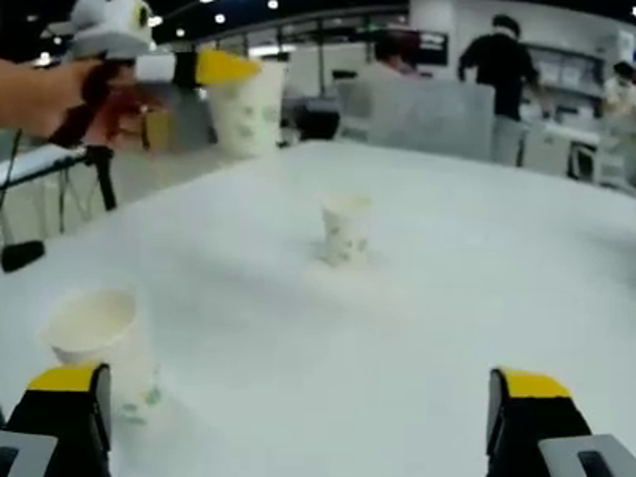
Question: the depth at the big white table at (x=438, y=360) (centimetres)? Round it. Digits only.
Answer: 28

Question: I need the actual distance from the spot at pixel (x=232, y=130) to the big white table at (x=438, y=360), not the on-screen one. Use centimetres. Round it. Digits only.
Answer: 28

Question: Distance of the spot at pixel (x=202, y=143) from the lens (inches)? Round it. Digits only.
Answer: 204

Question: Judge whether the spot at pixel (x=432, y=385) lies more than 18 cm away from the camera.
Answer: Yes

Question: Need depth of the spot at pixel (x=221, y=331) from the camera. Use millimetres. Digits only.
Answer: 323

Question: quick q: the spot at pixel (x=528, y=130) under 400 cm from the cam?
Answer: Yes

